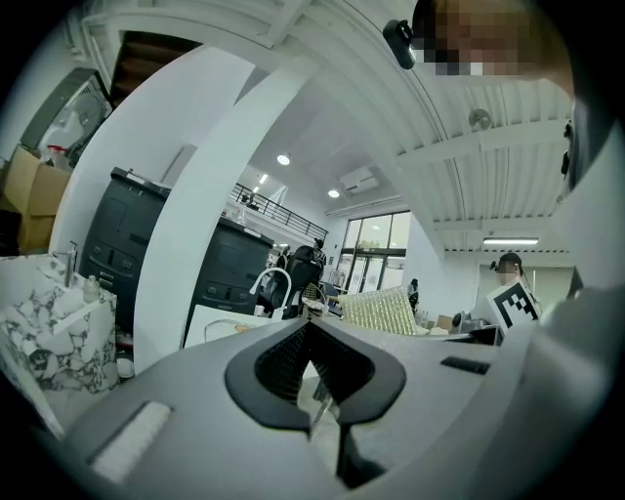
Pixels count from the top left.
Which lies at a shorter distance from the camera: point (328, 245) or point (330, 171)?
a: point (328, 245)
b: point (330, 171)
b
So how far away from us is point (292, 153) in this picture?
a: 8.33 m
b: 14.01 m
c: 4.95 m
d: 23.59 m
c
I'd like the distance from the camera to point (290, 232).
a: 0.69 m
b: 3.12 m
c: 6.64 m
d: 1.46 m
c
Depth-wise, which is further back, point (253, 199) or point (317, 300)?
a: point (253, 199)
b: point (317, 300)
a
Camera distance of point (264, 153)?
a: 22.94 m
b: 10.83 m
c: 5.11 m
c
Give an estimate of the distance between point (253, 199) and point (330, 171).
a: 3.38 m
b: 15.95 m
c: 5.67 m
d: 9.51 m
a
